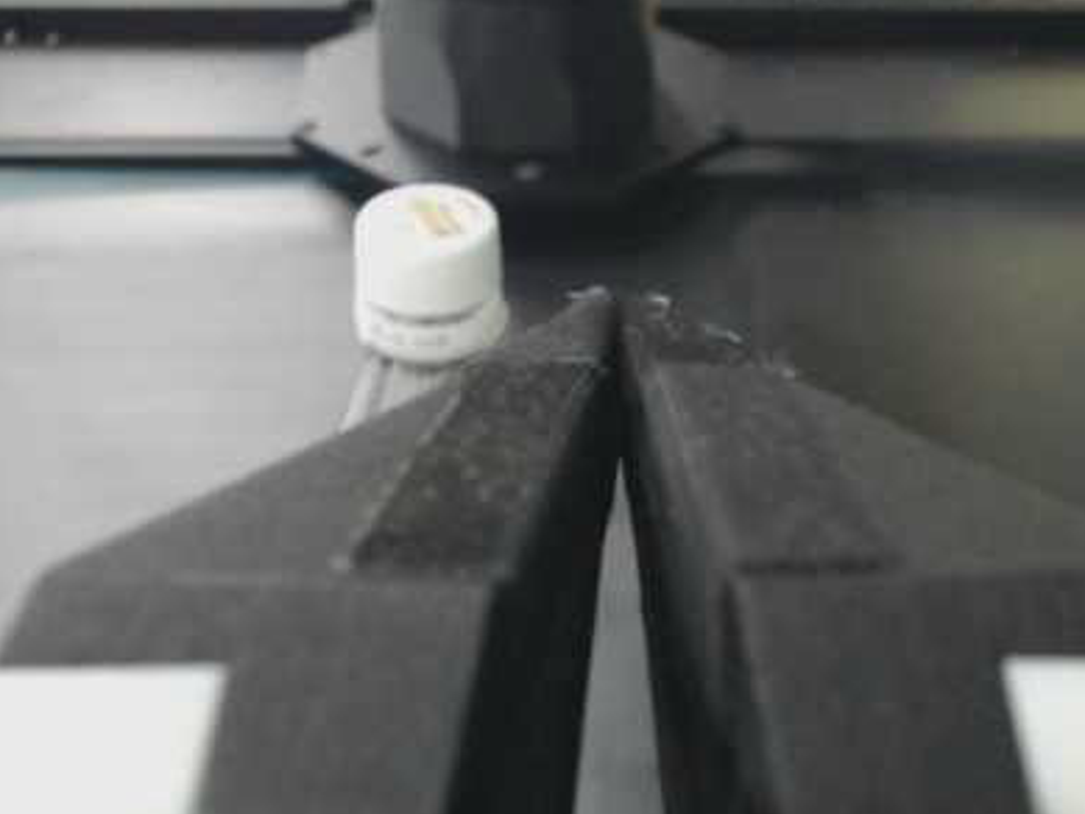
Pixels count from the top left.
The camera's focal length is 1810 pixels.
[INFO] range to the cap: 15.0 inches.
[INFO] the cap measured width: 1.3 inches.
